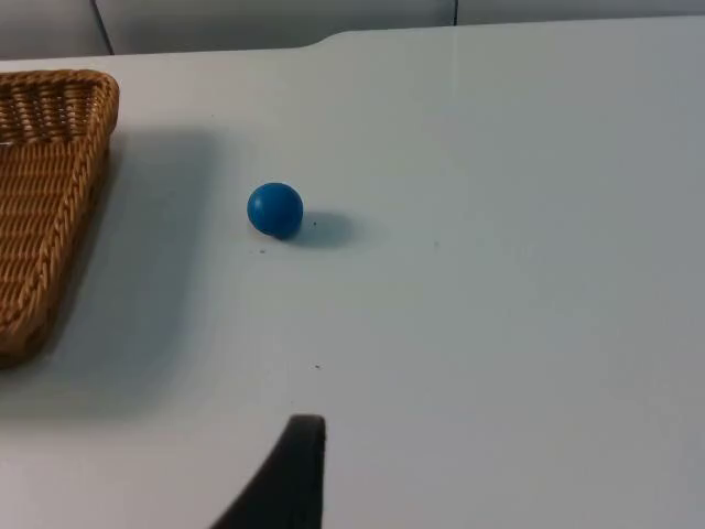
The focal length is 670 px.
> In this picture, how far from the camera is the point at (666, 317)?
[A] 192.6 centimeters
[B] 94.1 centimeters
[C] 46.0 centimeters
C
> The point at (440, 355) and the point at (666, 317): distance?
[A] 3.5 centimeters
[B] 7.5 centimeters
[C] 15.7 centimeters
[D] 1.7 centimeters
C
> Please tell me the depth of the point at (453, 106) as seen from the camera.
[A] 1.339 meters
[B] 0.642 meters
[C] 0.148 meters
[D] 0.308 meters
B
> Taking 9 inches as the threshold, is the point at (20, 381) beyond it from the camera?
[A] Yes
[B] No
A
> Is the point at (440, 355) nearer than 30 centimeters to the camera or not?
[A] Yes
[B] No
B
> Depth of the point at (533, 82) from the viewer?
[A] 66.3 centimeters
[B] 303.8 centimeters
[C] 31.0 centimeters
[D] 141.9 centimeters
A
